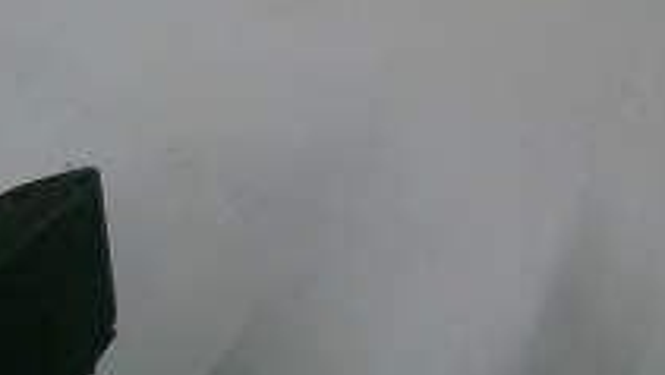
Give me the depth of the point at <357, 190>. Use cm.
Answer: 15 centimetres.
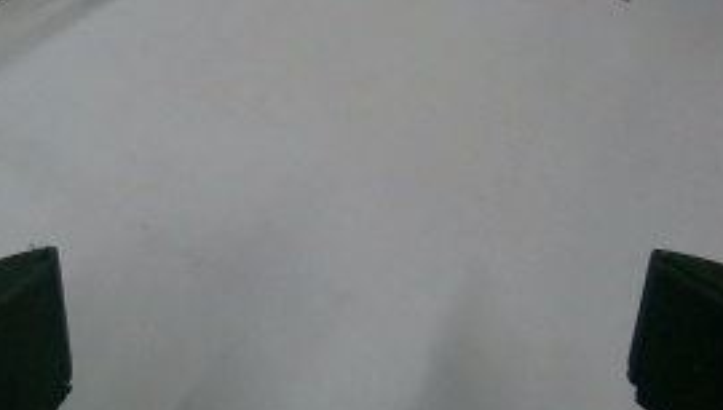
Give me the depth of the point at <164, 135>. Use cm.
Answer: 17 centimetres.
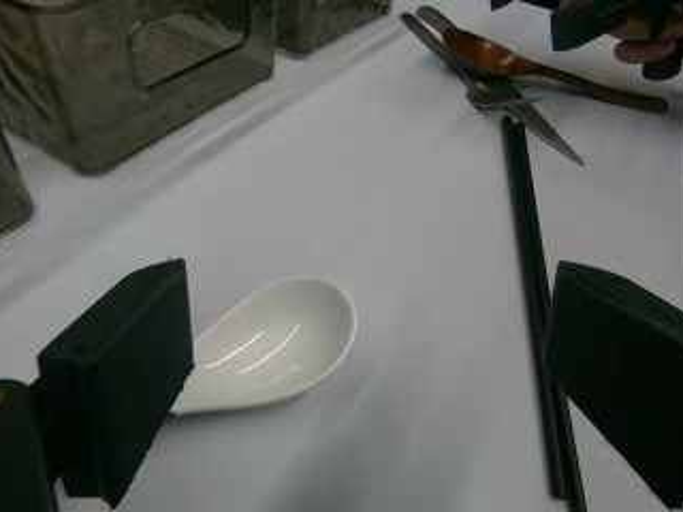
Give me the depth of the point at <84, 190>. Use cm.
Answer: 21 centimetres.
